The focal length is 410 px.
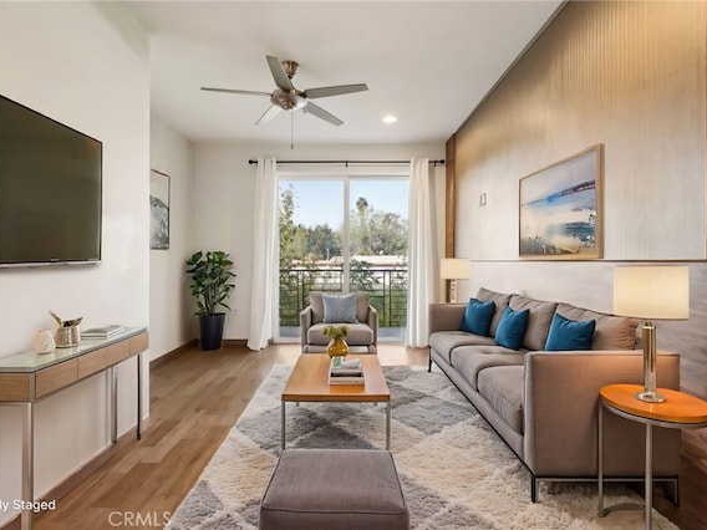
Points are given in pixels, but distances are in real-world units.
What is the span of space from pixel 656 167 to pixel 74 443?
356 cm

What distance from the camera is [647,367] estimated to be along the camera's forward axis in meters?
1.86

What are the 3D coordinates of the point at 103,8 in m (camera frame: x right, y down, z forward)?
(-1.58, -1.63, 2.51)

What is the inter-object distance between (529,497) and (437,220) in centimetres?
443

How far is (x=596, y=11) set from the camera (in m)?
2.65

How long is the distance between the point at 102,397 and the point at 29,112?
1720 mm

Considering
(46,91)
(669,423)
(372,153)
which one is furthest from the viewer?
(372,153)

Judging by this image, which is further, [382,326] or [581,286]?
[382,326]

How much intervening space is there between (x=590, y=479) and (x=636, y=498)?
36cm

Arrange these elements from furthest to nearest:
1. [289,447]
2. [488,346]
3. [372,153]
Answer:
[372,153], [488,346], [289,447]

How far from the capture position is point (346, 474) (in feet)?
5.18

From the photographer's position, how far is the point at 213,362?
4950 mm

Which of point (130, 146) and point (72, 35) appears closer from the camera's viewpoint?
point (72, 35)

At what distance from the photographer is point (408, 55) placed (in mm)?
3488

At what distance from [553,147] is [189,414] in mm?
3593

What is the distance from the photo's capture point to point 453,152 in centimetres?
580

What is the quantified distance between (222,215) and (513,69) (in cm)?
423

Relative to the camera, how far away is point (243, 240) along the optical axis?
6.01m

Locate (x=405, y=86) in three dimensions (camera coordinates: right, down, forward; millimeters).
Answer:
(515, -1797, 4099)

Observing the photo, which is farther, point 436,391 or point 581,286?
point 436,391

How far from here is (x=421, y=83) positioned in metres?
4.06

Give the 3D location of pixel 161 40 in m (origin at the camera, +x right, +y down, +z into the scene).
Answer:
(-1.54, -1.79, 3.18)

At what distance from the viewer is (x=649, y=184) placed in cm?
226
